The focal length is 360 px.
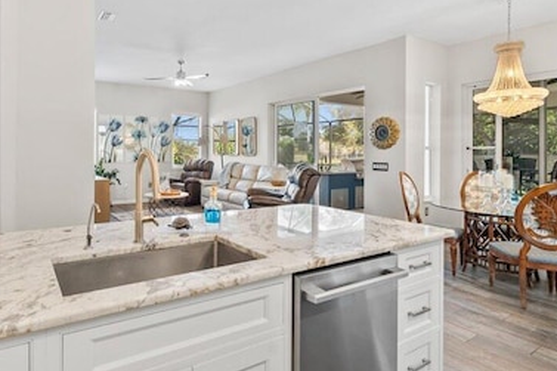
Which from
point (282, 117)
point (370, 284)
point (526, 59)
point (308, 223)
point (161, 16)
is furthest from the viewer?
point (282, 117)

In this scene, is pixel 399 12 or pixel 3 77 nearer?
pixel 3 77

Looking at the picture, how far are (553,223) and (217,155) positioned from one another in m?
6.84

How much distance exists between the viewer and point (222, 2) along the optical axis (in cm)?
355

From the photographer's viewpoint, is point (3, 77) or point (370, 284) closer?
point (370, 284)

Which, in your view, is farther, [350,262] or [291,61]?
[291,61]

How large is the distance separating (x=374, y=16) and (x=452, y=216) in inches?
92.4

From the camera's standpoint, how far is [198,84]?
805cm

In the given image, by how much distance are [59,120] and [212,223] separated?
1.60m

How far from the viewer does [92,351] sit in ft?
3.16

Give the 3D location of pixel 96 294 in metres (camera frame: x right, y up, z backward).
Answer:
(-0.54, -0.32, -1.02)

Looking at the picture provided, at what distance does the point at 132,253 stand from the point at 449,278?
3.50m

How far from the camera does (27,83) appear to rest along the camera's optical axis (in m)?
2.32

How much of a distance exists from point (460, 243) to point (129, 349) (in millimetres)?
3993

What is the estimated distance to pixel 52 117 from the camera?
97.4 inches

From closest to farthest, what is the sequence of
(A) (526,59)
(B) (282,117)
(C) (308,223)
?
(C) (308,223) < (A) (526,59) < (B) (282,117)

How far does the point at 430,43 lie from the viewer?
17.8 feet

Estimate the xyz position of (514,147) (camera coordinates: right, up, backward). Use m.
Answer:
(3.00, 0.55, -5.43)

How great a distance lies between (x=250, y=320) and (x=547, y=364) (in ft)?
7.21

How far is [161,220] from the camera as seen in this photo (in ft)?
6.47

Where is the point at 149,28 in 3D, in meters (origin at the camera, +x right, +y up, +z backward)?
(-1.62, 1.96, -4.16)

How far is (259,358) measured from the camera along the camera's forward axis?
1.36 metres

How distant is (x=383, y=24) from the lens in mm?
4522
